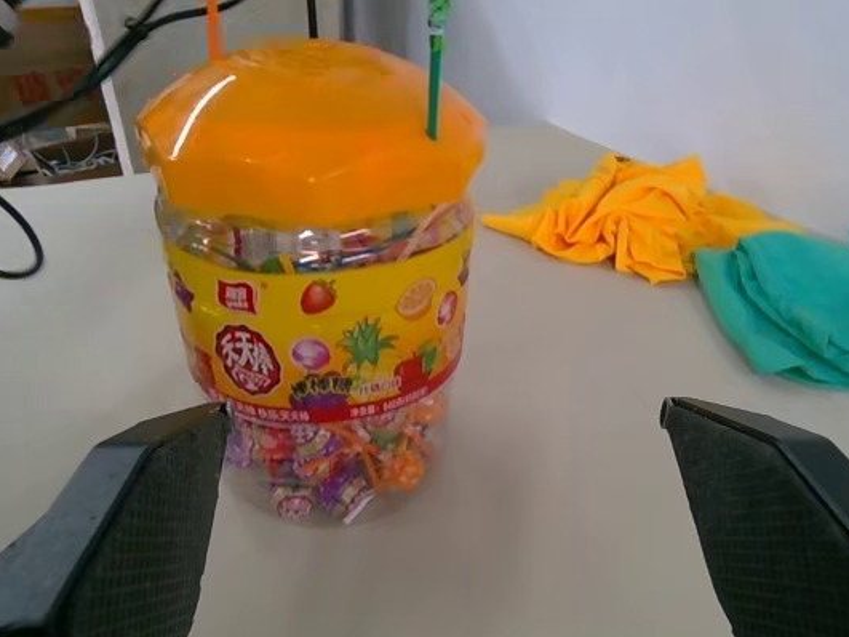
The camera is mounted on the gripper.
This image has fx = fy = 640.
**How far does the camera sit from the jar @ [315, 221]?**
0.227 m

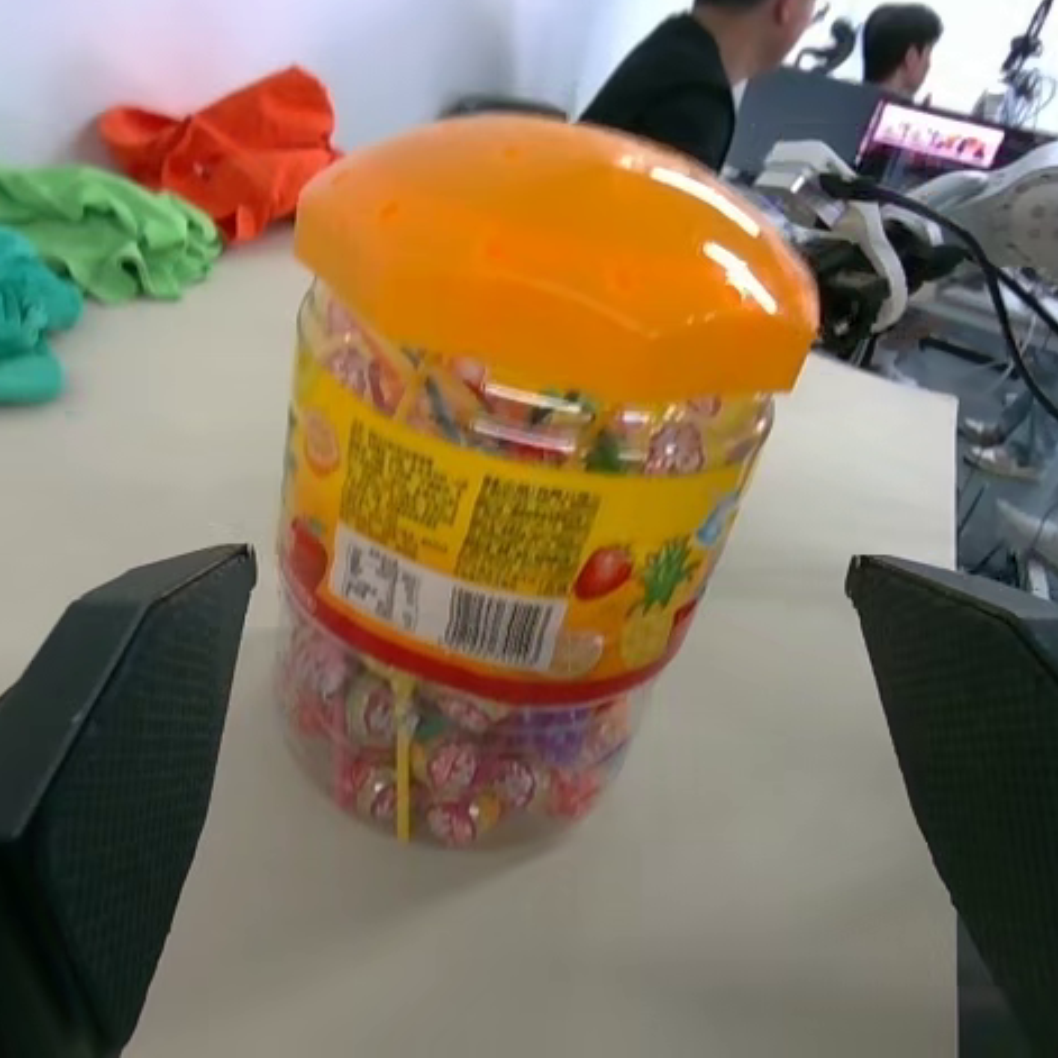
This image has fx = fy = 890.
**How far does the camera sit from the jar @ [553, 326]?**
0.173 m

